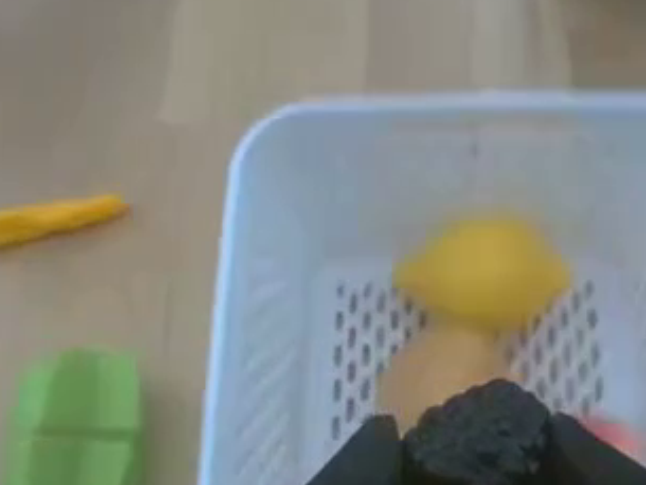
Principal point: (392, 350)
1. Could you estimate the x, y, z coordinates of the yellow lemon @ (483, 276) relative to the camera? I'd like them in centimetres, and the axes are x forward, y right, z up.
(24.2, 3.3, 2.4)
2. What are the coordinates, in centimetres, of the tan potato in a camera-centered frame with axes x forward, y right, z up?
(23.3, 2.1, -0.5)
